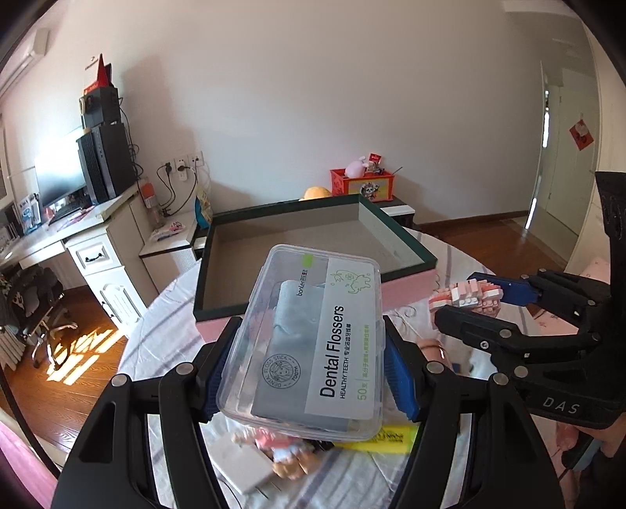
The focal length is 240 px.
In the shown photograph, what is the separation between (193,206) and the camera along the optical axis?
128.8 centimetres

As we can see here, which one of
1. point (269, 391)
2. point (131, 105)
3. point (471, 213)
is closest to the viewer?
point (269, 391)

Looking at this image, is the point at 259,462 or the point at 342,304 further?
the point at 259,462

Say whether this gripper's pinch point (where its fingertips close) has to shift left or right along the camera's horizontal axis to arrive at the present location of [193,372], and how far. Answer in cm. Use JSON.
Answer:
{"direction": "left", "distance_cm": 3.9}

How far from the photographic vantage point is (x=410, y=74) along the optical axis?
113.7 cm

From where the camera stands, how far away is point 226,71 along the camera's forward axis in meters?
0.950

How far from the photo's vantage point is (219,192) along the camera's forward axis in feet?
4.299

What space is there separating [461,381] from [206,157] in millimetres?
1415

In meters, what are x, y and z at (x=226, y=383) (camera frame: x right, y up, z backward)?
(-0.029, -0.046, -0.075)

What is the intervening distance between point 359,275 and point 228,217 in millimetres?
345

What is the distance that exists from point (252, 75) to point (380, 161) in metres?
0.952

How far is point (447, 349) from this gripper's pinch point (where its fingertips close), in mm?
188

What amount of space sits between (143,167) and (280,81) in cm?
92.1

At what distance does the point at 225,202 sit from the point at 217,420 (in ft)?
4.385

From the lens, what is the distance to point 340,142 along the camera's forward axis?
132.2cm

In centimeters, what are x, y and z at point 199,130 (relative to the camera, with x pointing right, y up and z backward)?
(-59.0, 69.5, -109.2)

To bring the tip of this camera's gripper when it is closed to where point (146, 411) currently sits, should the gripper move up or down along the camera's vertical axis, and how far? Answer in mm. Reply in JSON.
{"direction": "down", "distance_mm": 19}

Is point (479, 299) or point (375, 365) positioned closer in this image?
point (375, 365)

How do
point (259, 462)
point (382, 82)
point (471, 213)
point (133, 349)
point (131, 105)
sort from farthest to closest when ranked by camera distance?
point (471, 213) → point (382, 82) → point (131, 105) → point (133, 349) → point (259, 462)

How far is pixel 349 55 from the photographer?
1.027m

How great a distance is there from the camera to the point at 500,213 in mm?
1989

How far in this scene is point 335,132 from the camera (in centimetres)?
128.2

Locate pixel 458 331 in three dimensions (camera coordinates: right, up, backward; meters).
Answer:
(0.088, -0.042, -0.115)

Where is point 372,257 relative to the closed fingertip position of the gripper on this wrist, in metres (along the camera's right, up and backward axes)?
(0.102, 0.035, -0.237)

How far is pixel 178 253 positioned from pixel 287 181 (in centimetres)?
74.6

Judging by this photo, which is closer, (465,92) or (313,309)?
(313,309)

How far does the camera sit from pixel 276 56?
96.4cm
